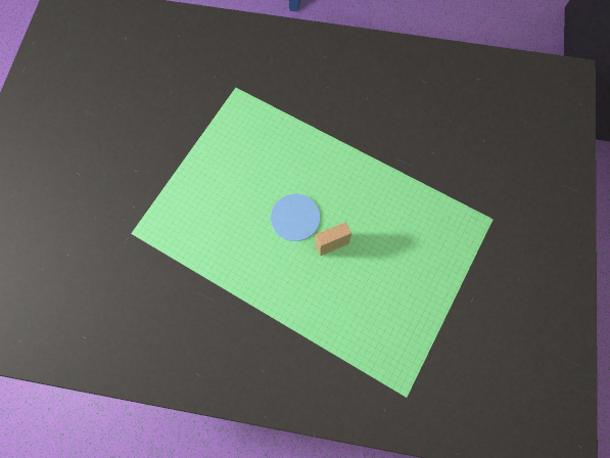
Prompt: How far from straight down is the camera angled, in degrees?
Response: 17

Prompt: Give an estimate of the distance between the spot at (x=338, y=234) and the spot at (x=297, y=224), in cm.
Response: 10.5

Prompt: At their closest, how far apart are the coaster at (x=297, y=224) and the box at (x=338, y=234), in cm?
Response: 1.9

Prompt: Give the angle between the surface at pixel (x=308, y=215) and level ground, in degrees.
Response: 0

